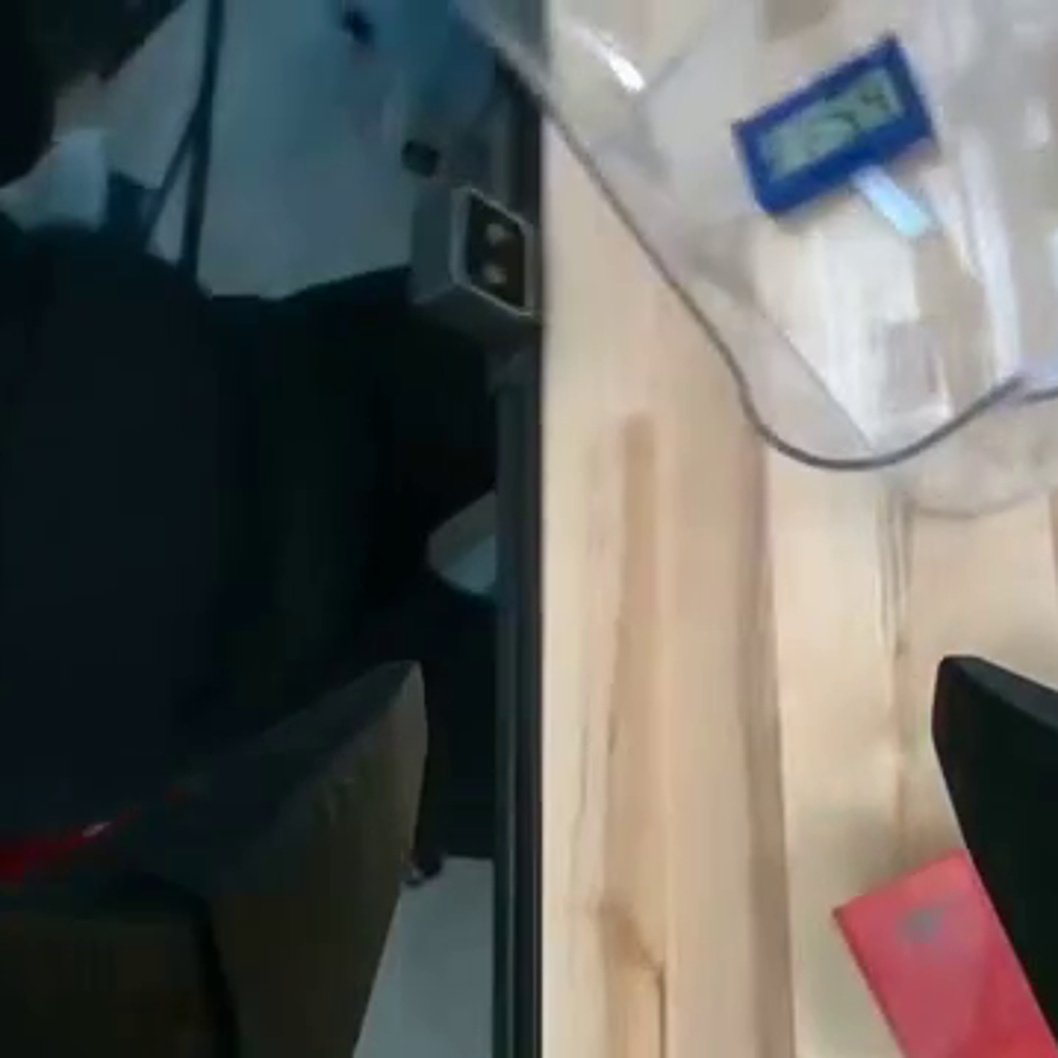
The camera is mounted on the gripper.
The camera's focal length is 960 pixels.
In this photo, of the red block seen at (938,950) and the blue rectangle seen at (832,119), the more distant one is the blue rectangle.
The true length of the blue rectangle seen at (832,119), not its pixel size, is 6 centimeters.
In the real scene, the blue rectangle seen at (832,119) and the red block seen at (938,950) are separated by 26 centimeters, point to point.
